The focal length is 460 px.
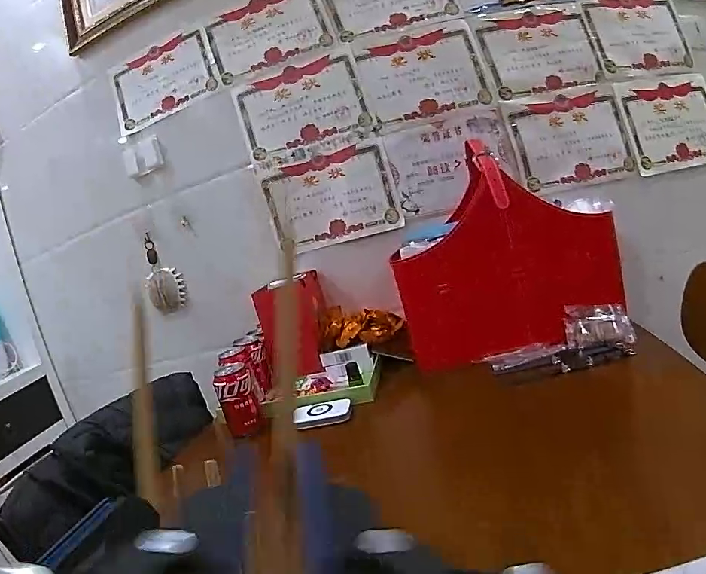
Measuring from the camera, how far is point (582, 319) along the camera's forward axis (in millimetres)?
711

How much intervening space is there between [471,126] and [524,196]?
26.6 cm

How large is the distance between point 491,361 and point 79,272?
105.6cm

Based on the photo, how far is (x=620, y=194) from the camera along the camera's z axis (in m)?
0.866

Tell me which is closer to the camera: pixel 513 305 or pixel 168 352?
pixel 513 305

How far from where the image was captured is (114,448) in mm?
653

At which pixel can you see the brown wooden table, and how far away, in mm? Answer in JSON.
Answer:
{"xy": [536, 473], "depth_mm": 437}

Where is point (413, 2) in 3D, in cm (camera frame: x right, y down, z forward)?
(15.3, -60.9, 86.0)

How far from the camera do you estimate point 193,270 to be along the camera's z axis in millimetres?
1057

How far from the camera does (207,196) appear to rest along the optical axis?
39.96 inches

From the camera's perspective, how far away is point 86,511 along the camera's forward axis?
0.558 metres

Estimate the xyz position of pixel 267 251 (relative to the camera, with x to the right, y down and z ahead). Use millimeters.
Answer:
(-188, -81, 1020)

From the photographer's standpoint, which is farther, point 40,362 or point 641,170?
point 40,362

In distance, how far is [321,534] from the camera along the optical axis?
75mm

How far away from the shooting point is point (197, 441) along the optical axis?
740mm

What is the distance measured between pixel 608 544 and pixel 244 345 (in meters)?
0.704

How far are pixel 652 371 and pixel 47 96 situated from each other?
1.499m

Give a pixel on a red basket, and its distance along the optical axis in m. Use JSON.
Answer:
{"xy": [513, 277], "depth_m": 0.743}

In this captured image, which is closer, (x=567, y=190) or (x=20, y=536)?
(x=20, y=536)
